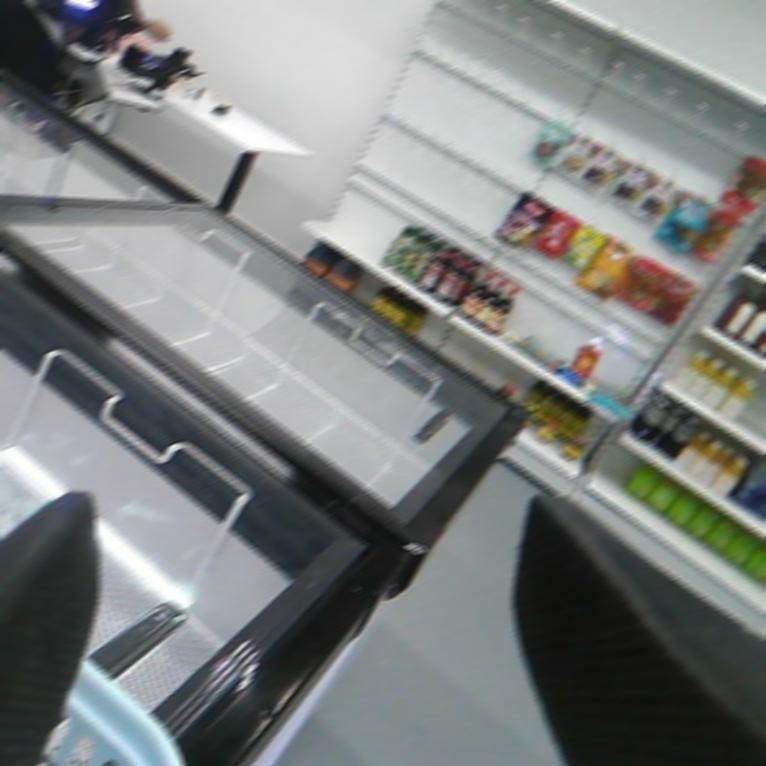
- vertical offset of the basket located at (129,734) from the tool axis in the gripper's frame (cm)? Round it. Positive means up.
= -24
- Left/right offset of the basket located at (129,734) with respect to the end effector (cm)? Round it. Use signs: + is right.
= -9
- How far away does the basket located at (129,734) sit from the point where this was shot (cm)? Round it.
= 39
